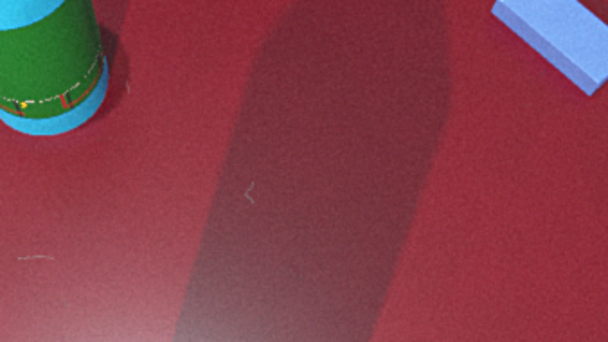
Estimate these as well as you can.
Prompt: what depth is the spot at pixel (x=175, y=213) at
Response: The spot at pixel (x=175, y=213) sits about 37.1 cm away.

Prompt: In this picture, how far from the camera is the block seen at (x=562, y=31)?
Response: Roughly 39.8 cm.

Prompt: distance camera the spot at pixel (x=493, y=4)
Response: 41.4 cm from the camera.

Prompt: does the spot at pixel (x=126, y=13) sit further than 80 cm away from the lens
Response: No.

Prompt: How far into the scene is the spot at pixel (x=571, y=2), counting from the camera?
Response: Close to 40.3 cm.

Prompt: What depth does the camera see the spot at pixel (x=344, y=263) at?
Response: About 36.9 cm.

Prompt: Checking: how far is the spot at pixel (x=344, y=263) from the block seen at (x=562, y=31)?
Response: About 12.7 cm apart.

Prompt: Compute the depth of the spot at pixel (x=213, y=173) in camera coordinates.
Response: 37.8 cm.

